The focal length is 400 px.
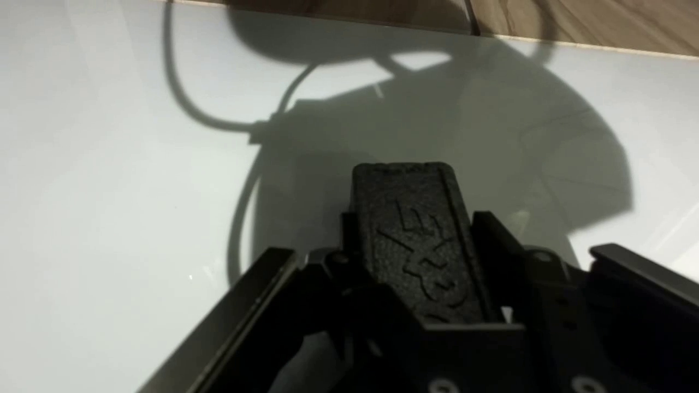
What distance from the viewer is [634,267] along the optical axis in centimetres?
11.6

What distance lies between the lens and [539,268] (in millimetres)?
118

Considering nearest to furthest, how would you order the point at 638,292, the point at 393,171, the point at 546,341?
the point at 546,341, the point at 638,292, the point at 393,171

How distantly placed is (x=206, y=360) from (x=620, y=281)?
0.110 metres

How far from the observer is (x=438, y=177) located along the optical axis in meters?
0.180

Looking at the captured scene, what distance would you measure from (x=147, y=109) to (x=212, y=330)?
0.728 ft

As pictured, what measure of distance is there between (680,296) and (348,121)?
0.682 feet

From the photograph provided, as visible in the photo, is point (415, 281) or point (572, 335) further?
point (415, 281)

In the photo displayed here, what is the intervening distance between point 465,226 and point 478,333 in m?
0.072

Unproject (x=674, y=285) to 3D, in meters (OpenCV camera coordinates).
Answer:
(0.089, 0.024, 0.109)

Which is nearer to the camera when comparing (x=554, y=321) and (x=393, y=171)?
(x=554, y=321)

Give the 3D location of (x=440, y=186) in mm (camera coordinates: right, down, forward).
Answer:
(40, -4, 176)

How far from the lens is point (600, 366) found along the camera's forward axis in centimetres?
7.4

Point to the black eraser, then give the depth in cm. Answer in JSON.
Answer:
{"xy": [420, 245], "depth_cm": 15.5}

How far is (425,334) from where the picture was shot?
0.280ft

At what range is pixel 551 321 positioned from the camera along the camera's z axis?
0.089 meters

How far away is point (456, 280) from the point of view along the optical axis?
14.5 centimetres

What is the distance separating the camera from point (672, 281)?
0.362ft
